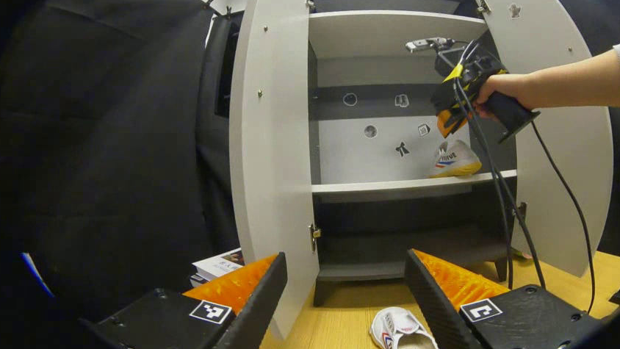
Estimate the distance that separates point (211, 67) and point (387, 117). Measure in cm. around 80.1 centimetres
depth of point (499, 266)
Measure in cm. around 39.2 centimetres
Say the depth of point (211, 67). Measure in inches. around 35.0 inches
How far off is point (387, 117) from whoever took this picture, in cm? around 68.6 centimetres
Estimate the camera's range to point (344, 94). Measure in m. around 0.704 metres
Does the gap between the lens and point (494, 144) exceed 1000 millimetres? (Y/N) N
